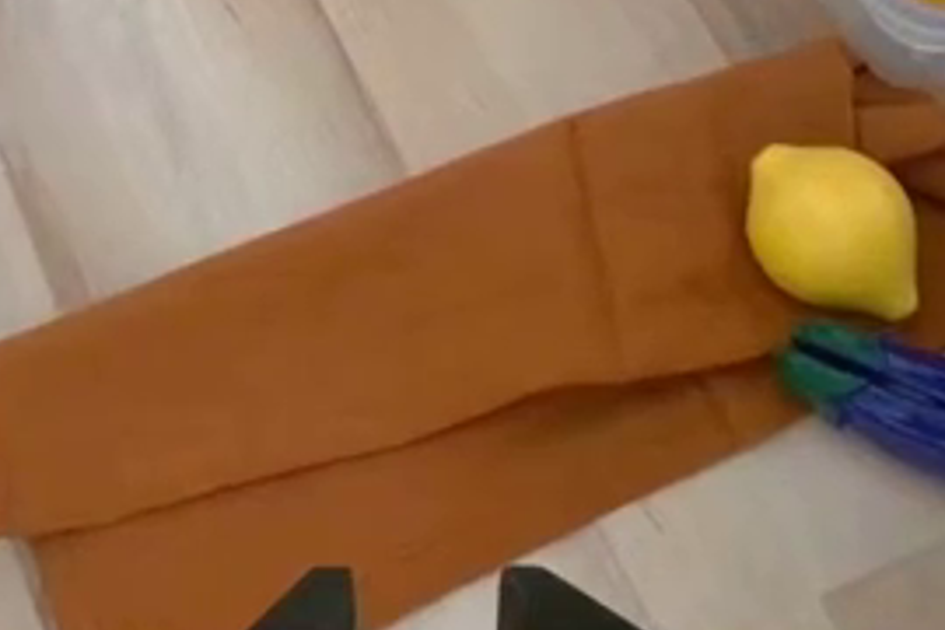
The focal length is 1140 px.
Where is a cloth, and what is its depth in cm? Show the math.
Location: (379, 397)
Edge pixels: (521, 137), (661, 488)
Size in pixels = √((661 - 521)² + (488 - 137)²) = 378 px
Actual size ≈ 12.7 cm
Distance = focal length · actual size / size in pixels = 1140 · 12.7 / 378 = 38.3 cm
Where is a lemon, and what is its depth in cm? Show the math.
Location: (827, 204)
Edge pixels: (750, 234), (915, 234)
Size in pixels = 915 - 750 = 165 px
Actual size ≈ 4.6 cm
Distance = focal length · actual size / size in pixels = 1140 · 4.6 / 165 = 31.8 cm
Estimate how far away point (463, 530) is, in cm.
36.4
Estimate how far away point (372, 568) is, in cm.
36.7
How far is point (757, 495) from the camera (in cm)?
34.9
